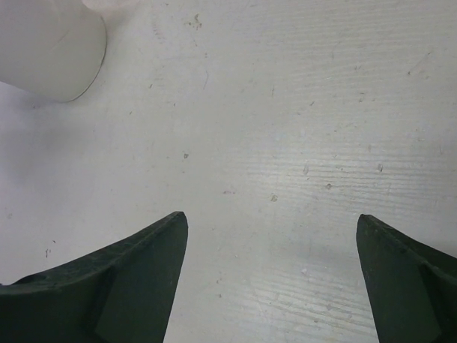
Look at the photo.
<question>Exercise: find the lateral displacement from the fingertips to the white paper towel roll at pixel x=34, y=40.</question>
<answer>left by 21.3 centimeters</answer>
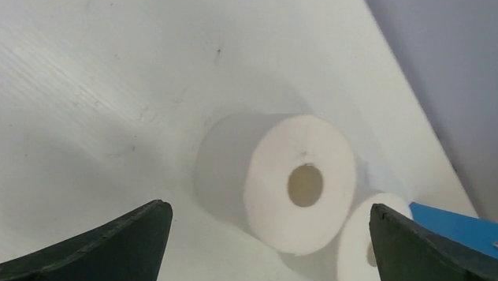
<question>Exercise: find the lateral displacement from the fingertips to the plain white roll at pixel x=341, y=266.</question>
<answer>right by 5.9 centimeters</answer>
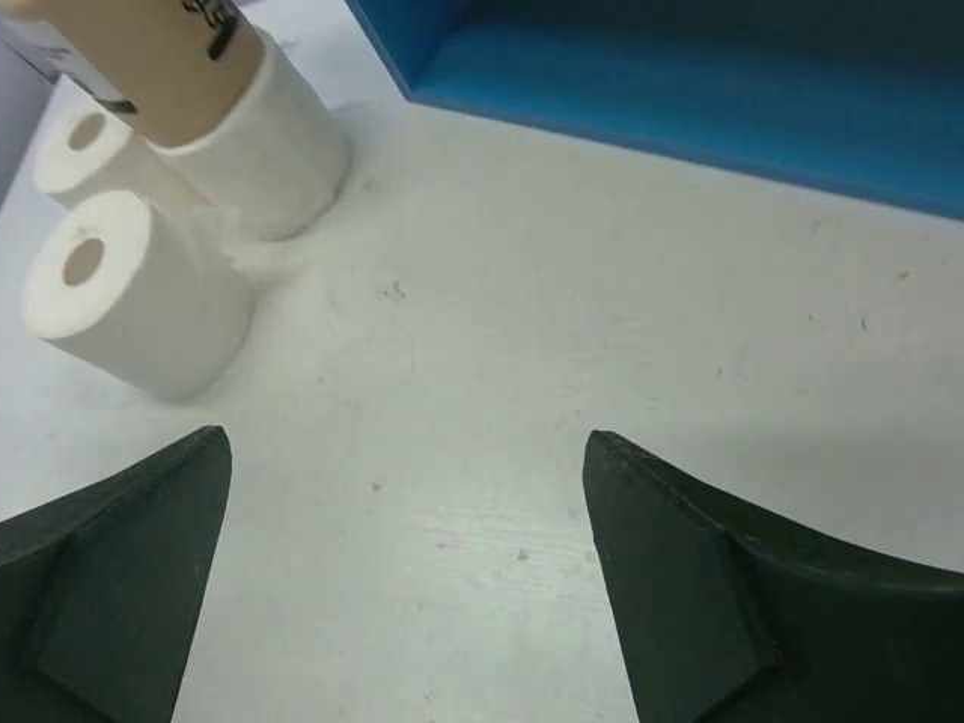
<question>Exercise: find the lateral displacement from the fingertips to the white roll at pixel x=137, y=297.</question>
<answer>left by 16.4 centimeters</answer>
